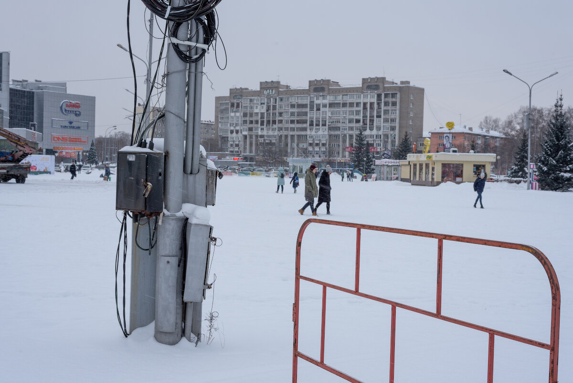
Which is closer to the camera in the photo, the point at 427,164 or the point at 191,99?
the point at 191,99

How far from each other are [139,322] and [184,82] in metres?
2.05

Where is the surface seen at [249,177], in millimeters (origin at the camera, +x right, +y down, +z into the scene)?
(-5238, -2054, 68250)

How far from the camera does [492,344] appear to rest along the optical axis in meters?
2.48

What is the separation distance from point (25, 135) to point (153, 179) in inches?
2482

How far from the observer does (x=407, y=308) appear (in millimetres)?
2848

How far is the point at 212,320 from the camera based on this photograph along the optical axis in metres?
4.41

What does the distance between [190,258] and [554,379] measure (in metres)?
2.57

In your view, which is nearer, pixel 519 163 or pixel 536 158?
pixel 536 158

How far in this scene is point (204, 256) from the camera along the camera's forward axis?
12.5ft

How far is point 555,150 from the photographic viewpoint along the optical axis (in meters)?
41.0

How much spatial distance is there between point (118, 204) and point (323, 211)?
13.6 meters

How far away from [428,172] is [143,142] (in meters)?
51.7

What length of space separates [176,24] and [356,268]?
236 centimetres

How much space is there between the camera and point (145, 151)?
11.8ft

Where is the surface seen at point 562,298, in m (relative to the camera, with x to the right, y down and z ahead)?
(3.54, 1.37, 6.11)

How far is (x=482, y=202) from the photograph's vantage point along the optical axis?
82.6 feet

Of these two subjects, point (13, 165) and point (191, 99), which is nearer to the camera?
point (191, 99)

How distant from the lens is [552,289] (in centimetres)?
217

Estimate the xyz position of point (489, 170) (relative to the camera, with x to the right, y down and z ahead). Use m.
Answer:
(23.58, -2.38, 55.25)

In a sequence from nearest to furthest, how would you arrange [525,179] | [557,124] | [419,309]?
[419,309], [557,124], [525,179]

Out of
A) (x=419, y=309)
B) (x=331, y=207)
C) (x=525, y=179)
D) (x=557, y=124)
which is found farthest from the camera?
(x=525, y=179)

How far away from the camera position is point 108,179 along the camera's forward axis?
1736 inches
